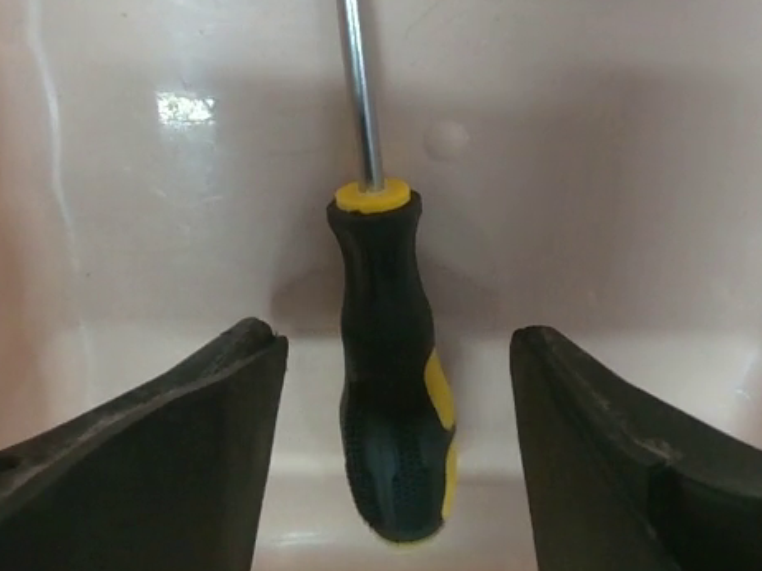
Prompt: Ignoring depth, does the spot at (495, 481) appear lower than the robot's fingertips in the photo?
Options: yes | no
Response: yes

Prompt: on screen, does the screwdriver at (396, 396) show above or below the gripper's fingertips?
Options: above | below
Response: below

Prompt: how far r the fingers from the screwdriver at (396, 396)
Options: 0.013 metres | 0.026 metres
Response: 0.013 metres

